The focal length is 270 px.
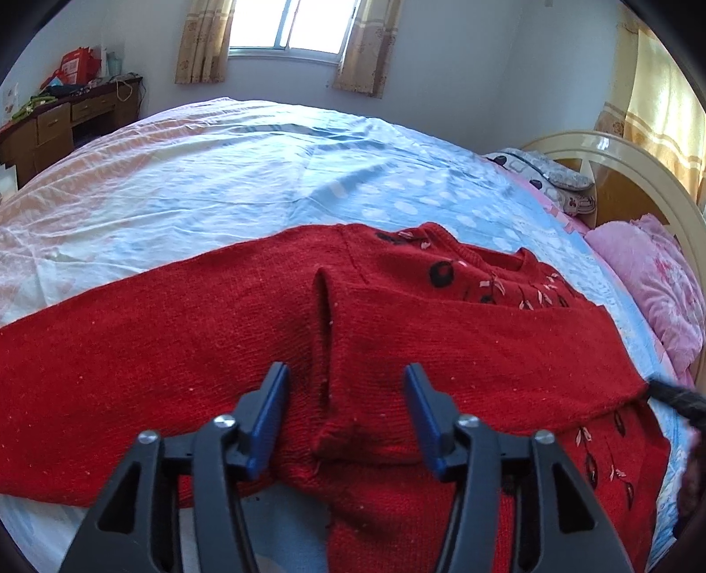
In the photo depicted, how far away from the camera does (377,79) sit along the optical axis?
4.777 feet

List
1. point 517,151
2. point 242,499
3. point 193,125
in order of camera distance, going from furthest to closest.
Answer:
point 517,151
point 193,125
point 242,499

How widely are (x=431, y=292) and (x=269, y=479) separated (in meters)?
0.161

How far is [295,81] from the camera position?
58.26 inches

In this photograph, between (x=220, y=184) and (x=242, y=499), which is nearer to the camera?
(x=242, y=499)

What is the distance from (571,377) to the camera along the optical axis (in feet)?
0.494

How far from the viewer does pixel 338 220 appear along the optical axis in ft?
0.808

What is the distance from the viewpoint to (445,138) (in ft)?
5.968

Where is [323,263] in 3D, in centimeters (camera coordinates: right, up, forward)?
(-2.0, 1.5, 18.1)

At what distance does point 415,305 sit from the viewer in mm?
165

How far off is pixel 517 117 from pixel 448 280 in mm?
2051

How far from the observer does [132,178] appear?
234 mm

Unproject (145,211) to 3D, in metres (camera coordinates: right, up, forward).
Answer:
(-0.194, 0.074, 0.195)

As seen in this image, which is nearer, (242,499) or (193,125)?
(242,499)

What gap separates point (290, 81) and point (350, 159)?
1683 millimetres

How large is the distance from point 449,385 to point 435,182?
39.5cm

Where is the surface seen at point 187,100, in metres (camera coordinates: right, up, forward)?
(-1.202, 1.414, 1.386)

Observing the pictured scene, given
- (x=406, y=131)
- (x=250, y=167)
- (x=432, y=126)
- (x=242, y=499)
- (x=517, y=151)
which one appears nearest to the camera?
(x=242, y=499)

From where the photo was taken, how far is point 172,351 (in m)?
0.110

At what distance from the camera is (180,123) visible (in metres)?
0.445

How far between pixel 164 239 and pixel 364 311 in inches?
6.45

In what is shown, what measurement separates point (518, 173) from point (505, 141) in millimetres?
820
